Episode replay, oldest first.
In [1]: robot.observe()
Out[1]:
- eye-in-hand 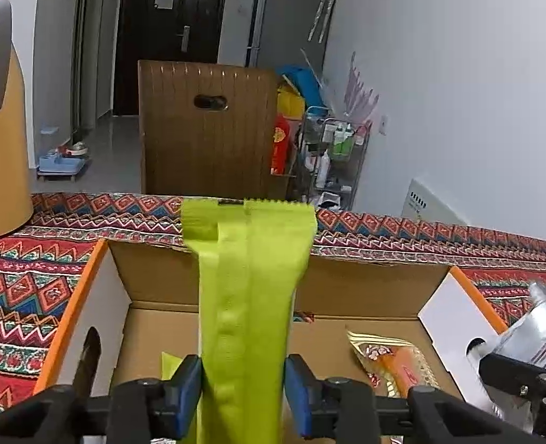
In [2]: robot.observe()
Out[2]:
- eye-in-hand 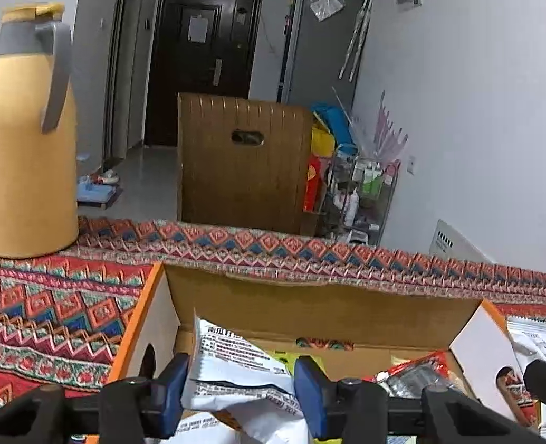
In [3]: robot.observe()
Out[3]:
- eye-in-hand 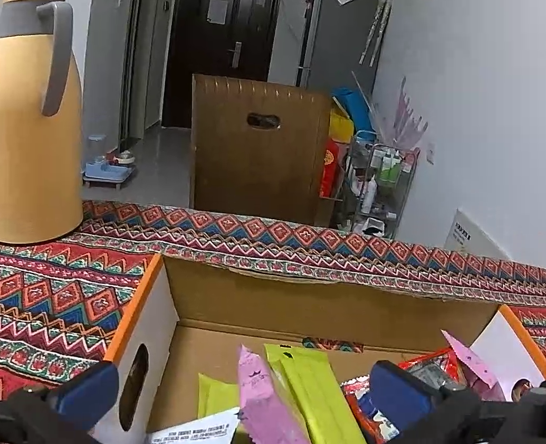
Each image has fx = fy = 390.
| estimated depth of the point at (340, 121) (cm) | 256.0 |
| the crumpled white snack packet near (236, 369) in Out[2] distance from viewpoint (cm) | 13.9 |
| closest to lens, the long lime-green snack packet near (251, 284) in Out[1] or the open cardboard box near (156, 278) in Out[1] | long lime-green snack packet |
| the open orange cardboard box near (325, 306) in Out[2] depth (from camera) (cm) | 35.4 |
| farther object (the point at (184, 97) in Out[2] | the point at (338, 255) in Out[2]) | point at (184, 97) in Out[2] |
